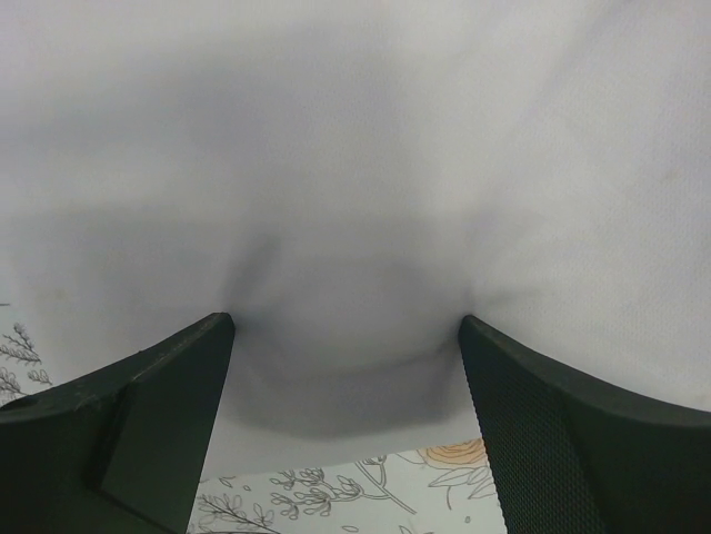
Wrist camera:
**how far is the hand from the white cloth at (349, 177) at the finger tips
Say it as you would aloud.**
Five centimetres.

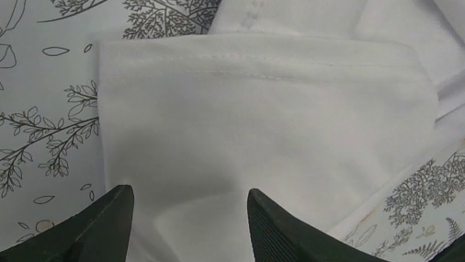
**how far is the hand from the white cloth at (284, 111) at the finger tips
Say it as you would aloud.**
Five centimetres.

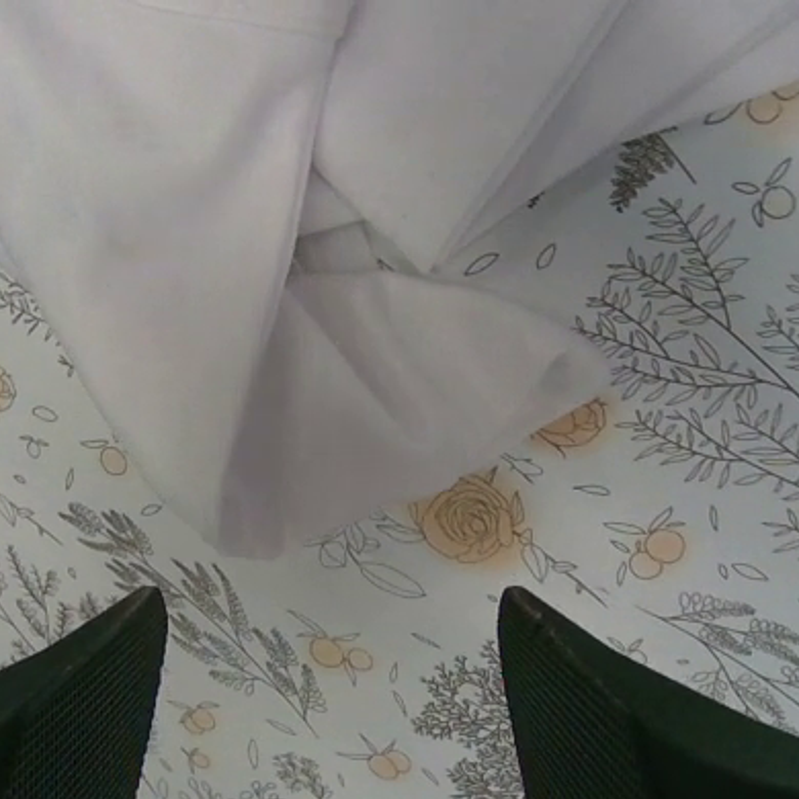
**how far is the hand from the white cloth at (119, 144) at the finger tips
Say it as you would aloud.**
Eleven centimetres.

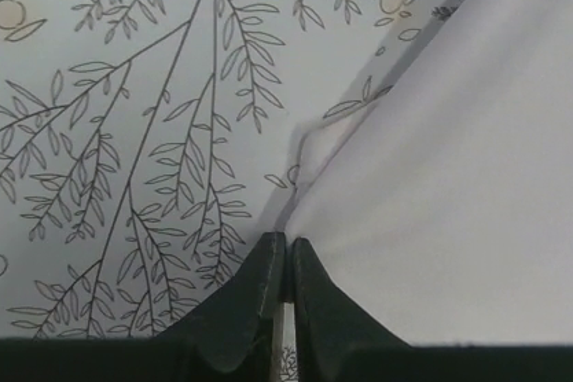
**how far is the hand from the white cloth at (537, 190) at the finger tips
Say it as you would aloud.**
Eight centimetres.

